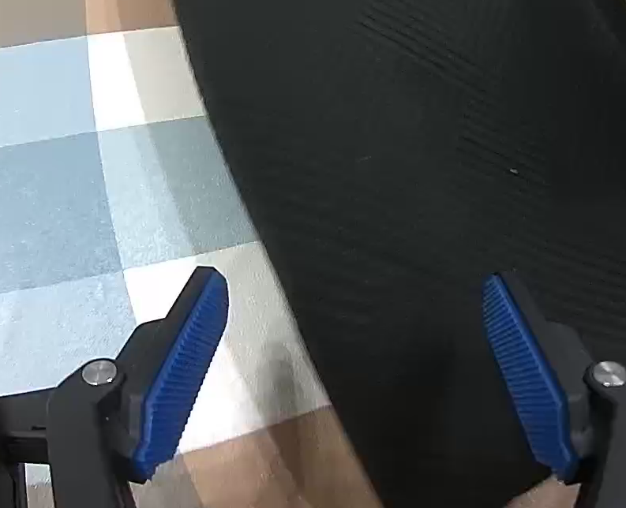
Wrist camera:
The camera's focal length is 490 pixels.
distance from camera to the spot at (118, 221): 18.5 centimetres
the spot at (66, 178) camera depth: 18.6 centimetres
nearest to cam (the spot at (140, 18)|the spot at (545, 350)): The spot at (545, 350)
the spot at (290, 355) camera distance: 17.8 centimetres
